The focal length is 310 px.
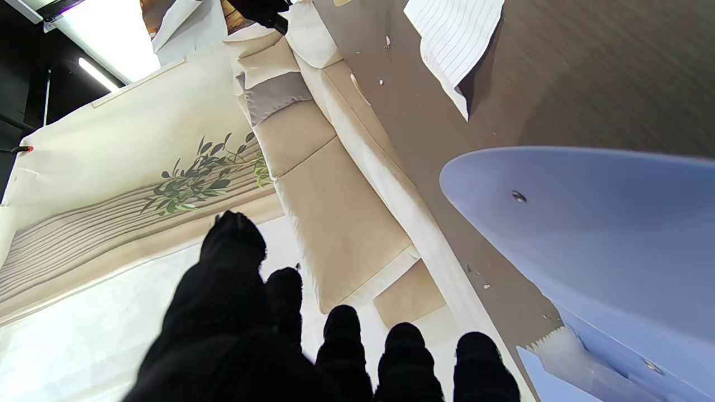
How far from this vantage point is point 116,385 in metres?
0.567

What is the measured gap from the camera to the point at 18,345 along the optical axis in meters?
0.631

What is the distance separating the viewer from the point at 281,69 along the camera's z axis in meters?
0.955

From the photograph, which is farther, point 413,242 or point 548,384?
point 413,242

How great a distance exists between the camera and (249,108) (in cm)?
88.6

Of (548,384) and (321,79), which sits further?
(321,79)

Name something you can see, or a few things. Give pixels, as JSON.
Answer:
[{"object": "blue folder", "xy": [604, 223]}]

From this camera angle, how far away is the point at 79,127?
974mm

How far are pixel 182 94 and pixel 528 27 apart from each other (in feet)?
3.436

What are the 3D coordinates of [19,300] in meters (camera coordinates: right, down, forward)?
(-0.742, 0.214, 0.679)

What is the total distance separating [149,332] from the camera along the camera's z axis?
0.603m

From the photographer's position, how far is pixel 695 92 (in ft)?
0.381

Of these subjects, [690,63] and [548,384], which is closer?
[690,63]

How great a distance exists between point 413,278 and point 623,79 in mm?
468

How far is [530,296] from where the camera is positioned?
34.3 centimetres

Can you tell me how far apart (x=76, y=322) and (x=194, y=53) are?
2.918 ft

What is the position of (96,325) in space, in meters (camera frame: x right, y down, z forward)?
(-0.519, 0.247, 0.627)

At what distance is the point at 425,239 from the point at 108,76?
127.34 inches
